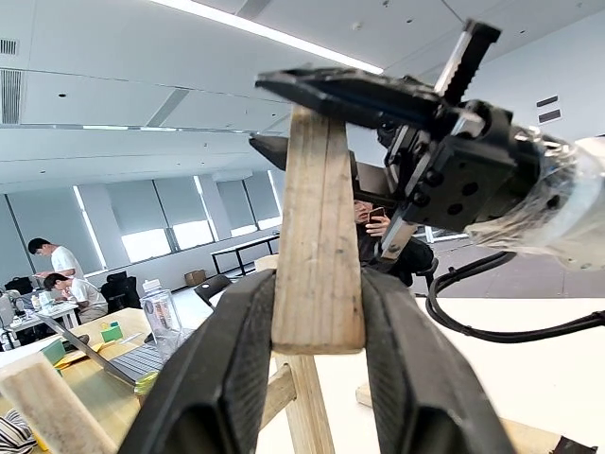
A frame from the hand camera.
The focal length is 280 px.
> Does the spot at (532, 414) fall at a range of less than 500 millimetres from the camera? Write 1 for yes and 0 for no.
1
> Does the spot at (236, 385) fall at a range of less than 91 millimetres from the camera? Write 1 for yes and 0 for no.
1
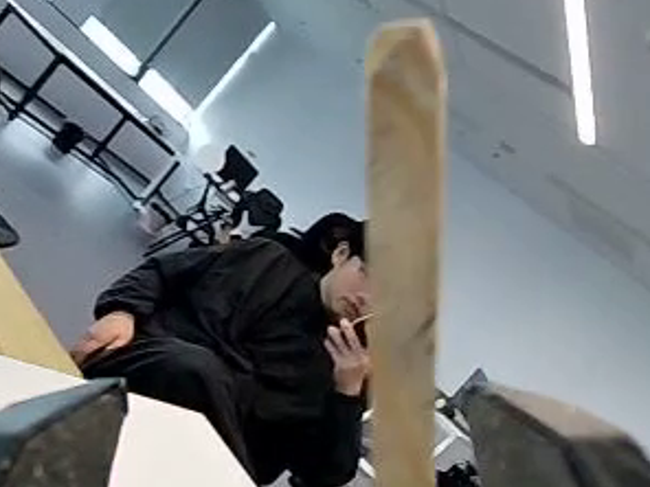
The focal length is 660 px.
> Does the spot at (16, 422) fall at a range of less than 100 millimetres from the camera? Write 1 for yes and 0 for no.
1
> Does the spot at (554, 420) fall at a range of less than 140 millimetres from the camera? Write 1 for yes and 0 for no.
1
